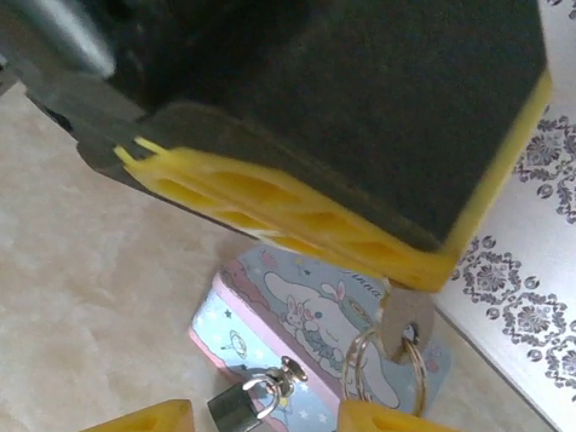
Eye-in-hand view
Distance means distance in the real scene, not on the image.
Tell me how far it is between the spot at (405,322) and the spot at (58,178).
Straight line: 406 millimetres.
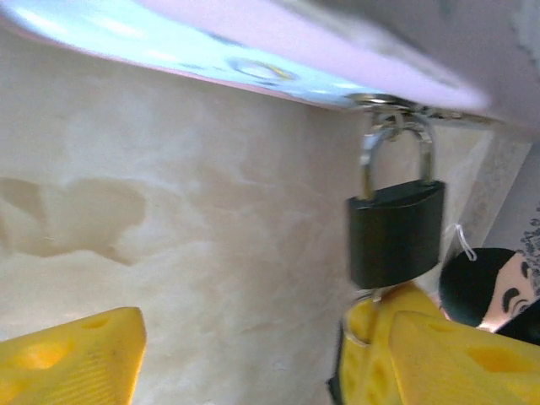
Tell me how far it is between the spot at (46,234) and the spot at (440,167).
Straight line: 289 millimetres.
